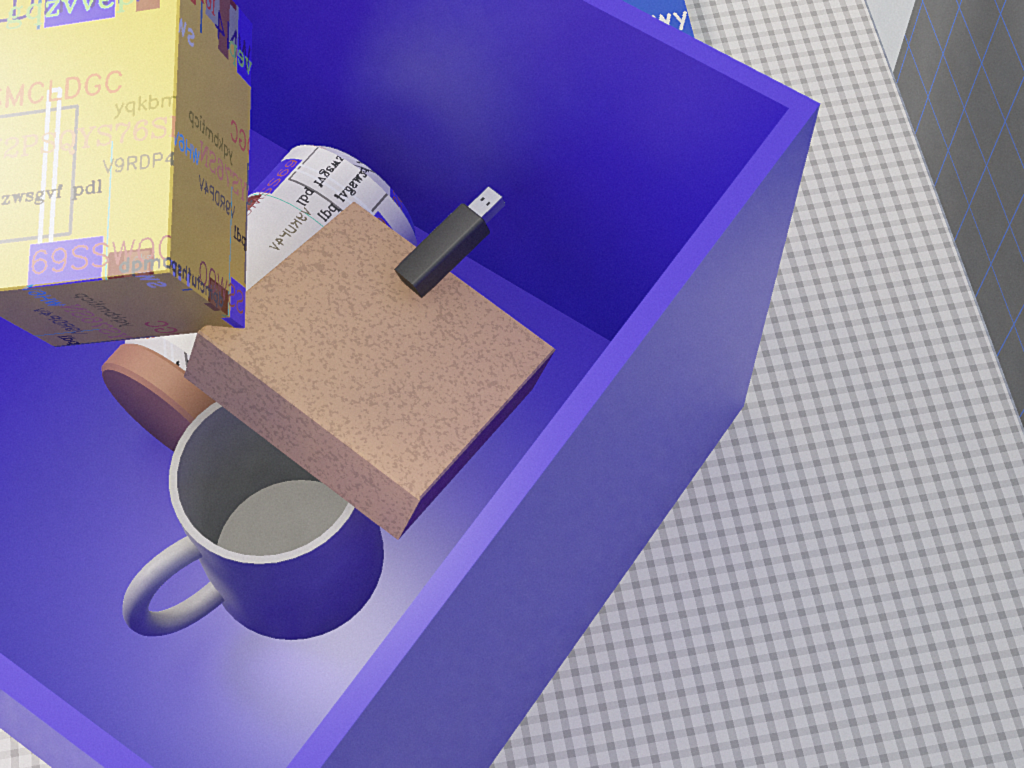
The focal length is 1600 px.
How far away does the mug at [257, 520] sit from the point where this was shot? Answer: 692mm
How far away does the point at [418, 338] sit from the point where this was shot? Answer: 619mm
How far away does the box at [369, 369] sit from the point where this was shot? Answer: 601mm
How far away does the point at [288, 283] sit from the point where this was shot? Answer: 613mm
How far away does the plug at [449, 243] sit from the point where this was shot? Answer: 622mm
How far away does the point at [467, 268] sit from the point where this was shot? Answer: 755mm
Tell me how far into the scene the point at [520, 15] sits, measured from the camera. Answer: 579mm
